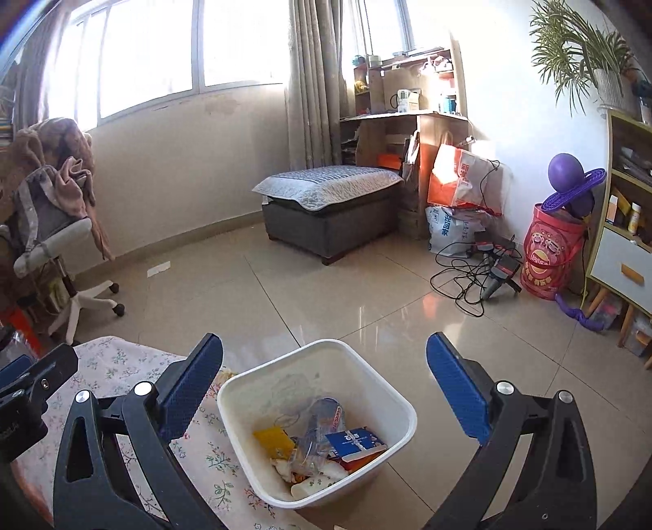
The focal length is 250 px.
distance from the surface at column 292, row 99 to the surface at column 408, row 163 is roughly 862 mm
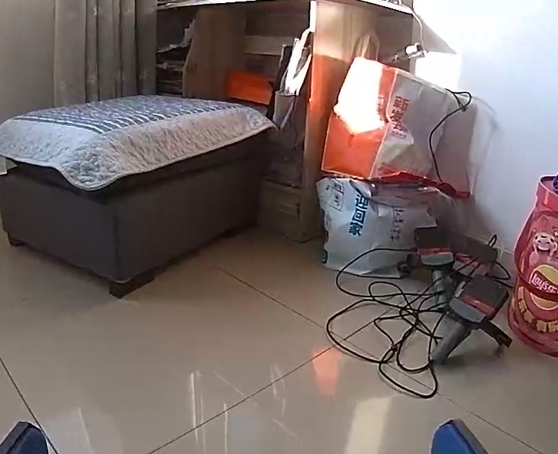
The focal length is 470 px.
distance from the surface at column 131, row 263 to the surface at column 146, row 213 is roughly 118 mm
